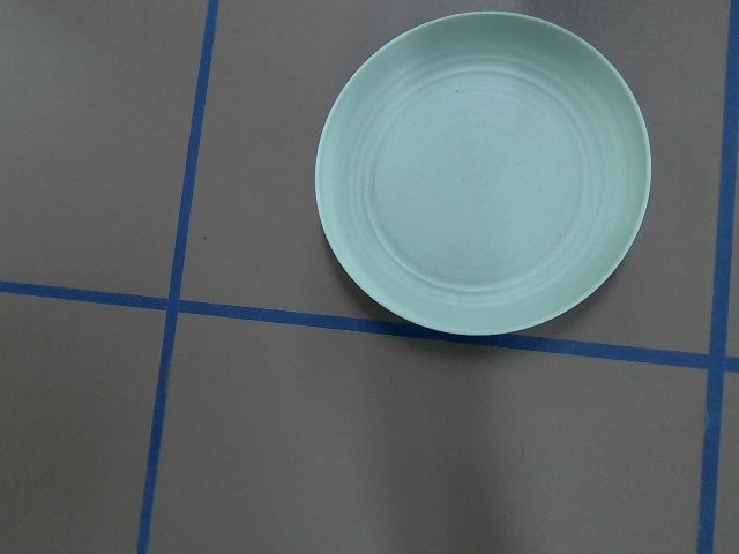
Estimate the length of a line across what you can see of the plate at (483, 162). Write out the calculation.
True size ≈ 23.0 cm
Edges: (315, 173), (649, 173)
Apparent size = 649 - 315 = 334 px
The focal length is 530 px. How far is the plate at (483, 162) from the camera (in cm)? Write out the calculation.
Depth = focal length * true size / apparent size = 530 * 23.0 / 334 = 36.5 cm
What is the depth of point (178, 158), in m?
0.452
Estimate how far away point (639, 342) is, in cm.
37.3
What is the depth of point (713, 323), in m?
0.364
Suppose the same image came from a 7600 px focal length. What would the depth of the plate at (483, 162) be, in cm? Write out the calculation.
Depth = focal length * true size / apparent size = 7600 * 23.0 / 334 = 523.4 cm
